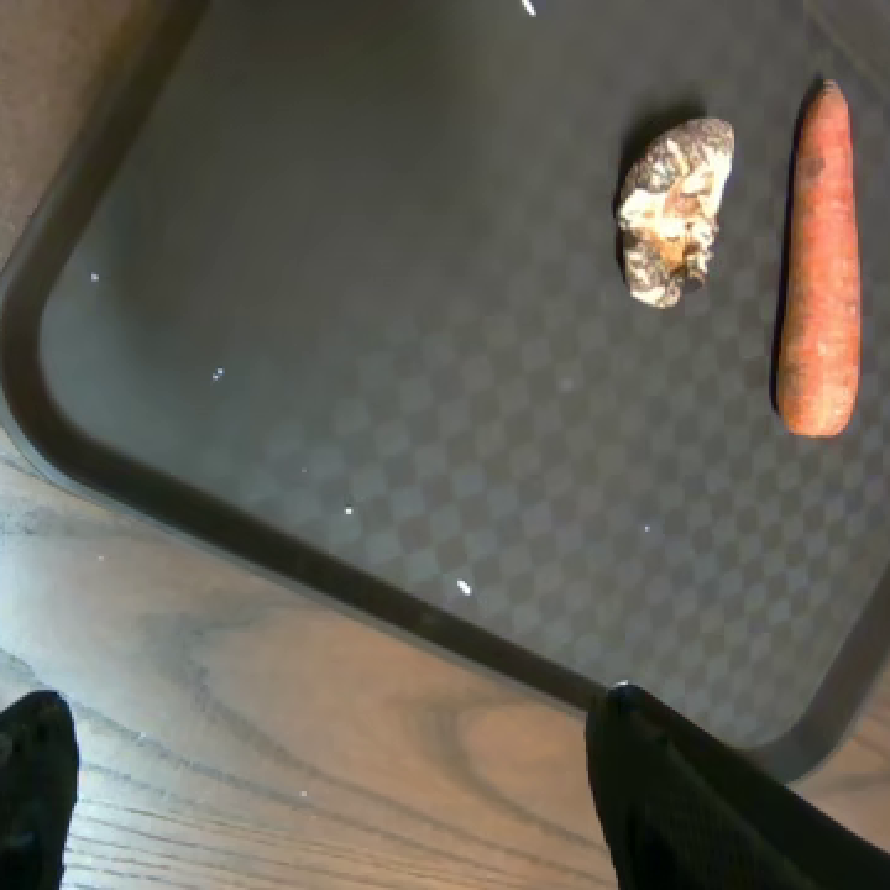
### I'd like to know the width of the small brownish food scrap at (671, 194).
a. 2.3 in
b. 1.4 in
b

